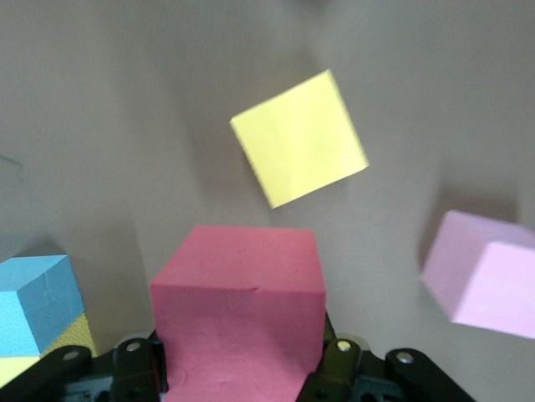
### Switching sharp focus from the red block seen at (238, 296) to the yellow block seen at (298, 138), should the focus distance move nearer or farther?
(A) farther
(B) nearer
A

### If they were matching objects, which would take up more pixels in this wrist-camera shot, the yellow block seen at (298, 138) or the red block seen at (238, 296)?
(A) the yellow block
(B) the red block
B

